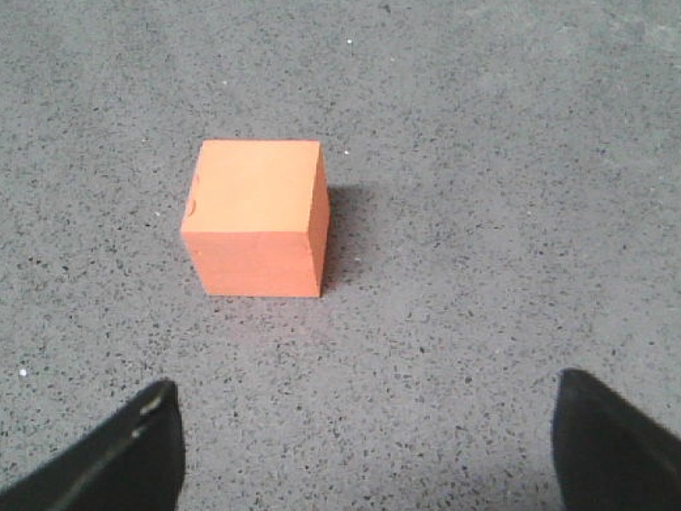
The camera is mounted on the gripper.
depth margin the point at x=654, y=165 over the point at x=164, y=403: 28 centimeters
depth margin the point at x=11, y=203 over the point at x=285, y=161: 8 centimeters
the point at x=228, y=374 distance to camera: 33 centimeters
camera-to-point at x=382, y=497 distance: 29 centimeters
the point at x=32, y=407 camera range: 33 centimeters
